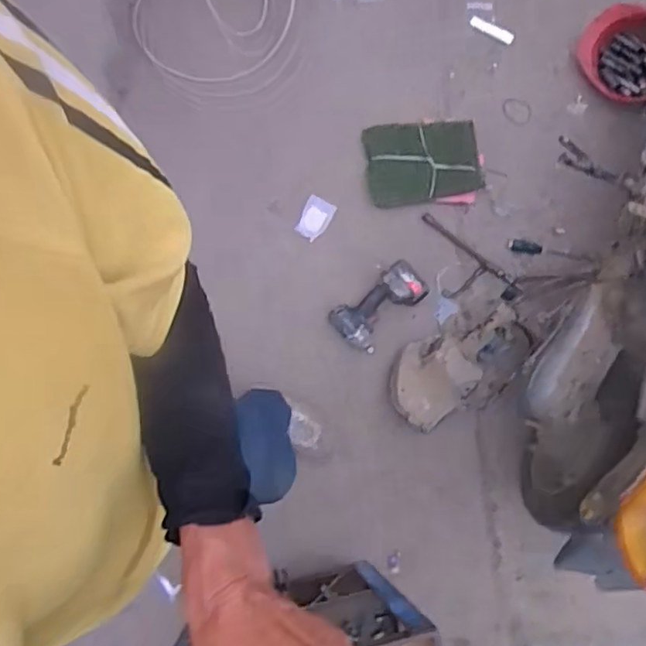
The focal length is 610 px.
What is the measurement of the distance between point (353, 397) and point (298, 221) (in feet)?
1.55

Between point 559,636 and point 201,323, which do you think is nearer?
point 201,323

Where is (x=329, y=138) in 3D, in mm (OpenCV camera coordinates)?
(17, -487, 1620)

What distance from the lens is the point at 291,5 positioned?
1639 mm

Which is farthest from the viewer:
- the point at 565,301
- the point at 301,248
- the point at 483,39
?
the point at 483,39

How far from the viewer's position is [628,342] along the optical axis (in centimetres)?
122.0

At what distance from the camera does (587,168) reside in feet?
4.88

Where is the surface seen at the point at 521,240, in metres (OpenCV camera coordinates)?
(0.515, -0.215, 1.616)

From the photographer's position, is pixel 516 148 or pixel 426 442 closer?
pixel 426 442

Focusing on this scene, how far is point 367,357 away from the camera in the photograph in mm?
1518

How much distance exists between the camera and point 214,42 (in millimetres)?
1625

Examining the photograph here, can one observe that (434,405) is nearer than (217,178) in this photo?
Yes

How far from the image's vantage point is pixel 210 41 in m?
1.62

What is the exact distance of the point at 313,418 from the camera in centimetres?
150.1

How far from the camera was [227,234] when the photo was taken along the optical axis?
1549 millimetres

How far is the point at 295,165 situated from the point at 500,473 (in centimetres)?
92.6

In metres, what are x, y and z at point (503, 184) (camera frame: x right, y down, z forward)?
(0.483, -0.372, 1.663)

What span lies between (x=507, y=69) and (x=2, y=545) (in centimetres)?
176.3

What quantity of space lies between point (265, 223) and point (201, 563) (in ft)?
4.18

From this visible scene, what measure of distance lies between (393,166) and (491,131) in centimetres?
30.7

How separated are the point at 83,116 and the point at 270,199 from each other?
1327 millimetres

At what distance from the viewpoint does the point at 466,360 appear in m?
1.42

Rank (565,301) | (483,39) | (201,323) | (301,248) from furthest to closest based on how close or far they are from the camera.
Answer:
(483,39) → (301,248) → (565,301) → (201,323)
